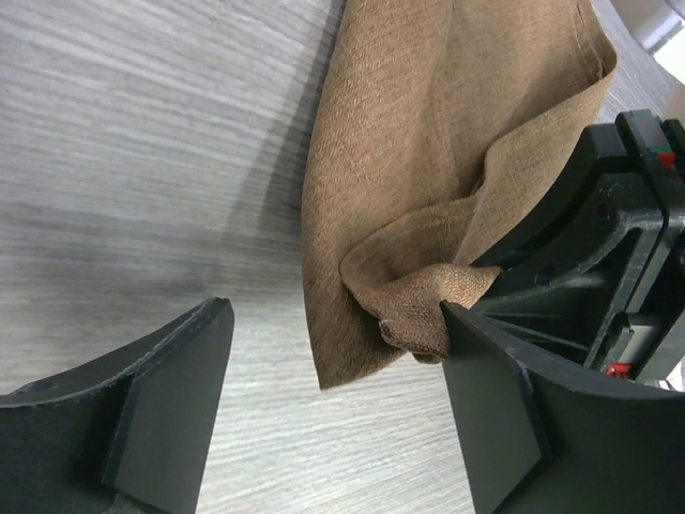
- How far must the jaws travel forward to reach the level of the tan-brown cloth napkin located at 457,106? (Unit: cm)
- 13 cm
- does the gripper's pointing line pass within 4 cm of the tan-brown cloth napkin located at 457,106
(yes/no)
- no
